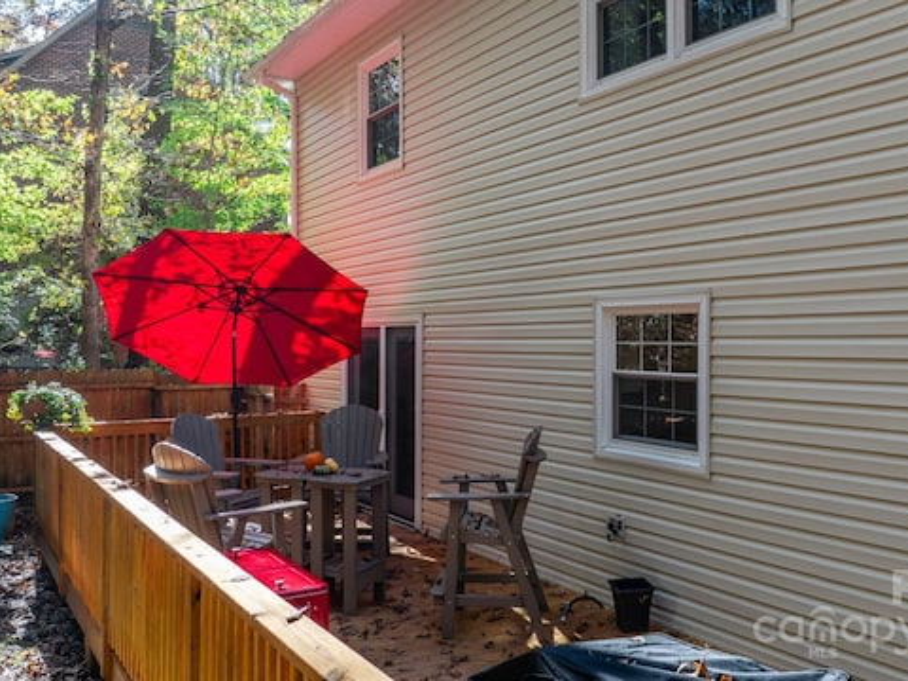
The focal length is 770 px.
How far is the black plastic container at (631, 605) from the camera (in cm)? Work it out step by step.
Endpoints: (631, 577), (631, 633)
True size: about 34.4 cm
Size in the image = 633 - 577 = 56 px
Distance = focal length * true size / size in the image = 770 * 34.4 / 56 = 473.0 cm
